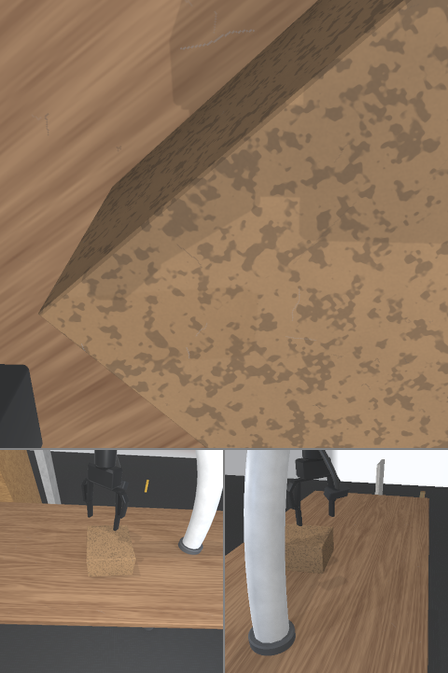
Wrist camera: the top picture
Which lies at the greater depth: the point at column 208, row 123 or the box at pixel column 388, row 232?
The point at column 208, row 123 is further away.

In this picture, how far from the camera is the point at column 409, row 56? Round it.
Somewhere near 5 inches.

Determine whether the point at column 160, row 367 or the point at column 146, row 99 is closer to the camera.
The point at column 160, row 367 is in front.

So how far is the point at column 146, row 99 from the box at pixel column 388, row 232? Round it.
Looks like 4 inches.

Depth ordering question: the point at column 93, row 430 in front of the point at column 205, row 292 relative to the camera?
No.

